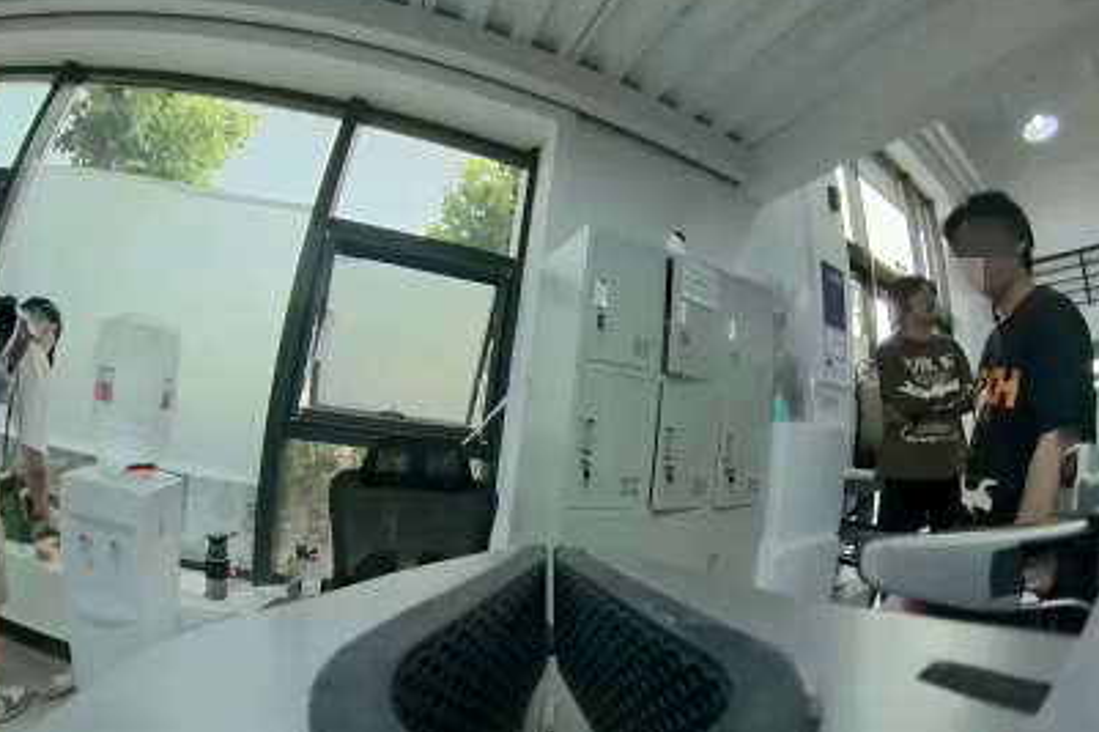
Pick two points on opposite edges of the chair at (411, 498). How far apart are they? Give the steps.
Physical size ~ 49.8 cm
Opposite edges: (329, 518), (486, 480)
Size in pixels = sqrt((486 - 329)**2 + (518 - 480)**2) = 162 px
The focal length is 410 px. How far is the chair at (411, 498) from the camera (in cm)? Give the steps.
Depth = focal length * physical size / size in pixels = 410 * 49.8 / 162 = 126.0 cm
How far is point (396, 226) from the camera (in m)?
1.804
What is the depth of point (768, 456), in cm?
145.8
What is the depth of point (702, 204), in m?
2.078
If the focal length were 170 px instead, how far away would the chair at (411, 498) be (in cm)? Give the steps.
Depth = focal length * physical size / size in pixels = 170 * 49.8 / 162 = 52.3 cm
